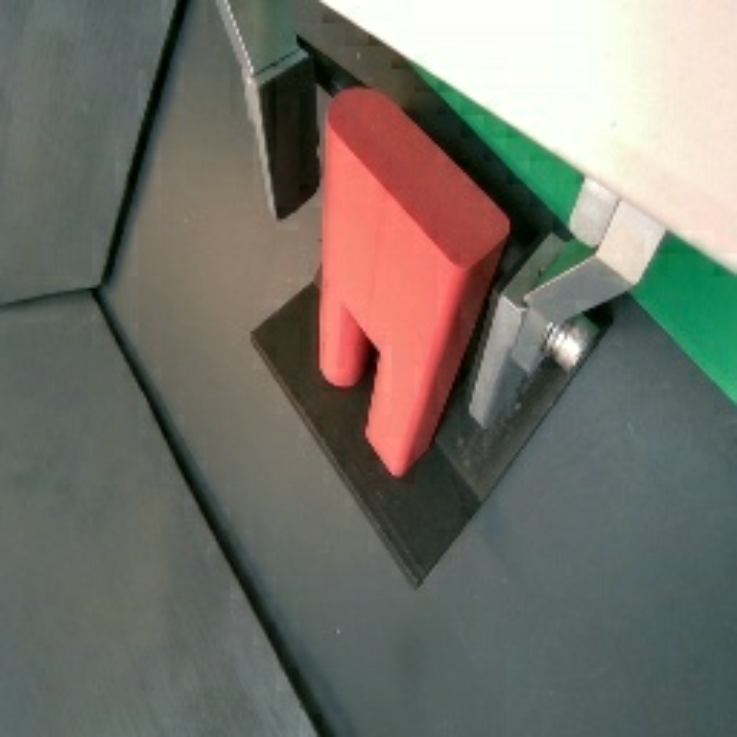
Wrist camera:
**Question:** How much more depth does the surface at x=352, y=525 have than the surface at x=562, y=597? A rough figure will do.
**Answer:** 6 cm

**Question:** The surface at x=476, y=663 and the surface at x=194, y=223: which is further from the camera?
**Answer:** the surface at x=194, y=223

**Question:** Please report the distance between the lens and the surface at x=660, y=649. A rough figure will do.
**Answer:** 17 cm

